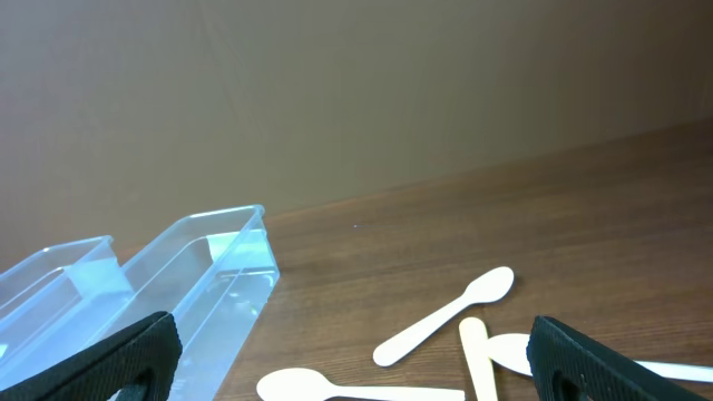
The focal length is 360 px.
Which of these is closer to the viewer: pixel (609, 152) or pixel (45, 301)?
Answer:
Pixel (45, 301) is in front.
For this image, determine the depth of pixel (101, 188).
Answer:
Approximately 65.7cm.
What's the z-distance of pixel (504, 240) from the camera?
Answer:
42.3cm.
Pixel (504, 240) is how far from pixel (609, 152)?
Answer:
approx 27.6cm
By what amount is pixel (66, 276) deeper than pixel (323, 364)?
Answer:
Approximately 14.6cm.
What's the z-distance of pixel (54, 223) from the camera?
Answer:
69.1cm or so.
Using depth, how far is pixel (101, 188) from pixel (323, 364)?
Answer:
Close to 57.1cm.
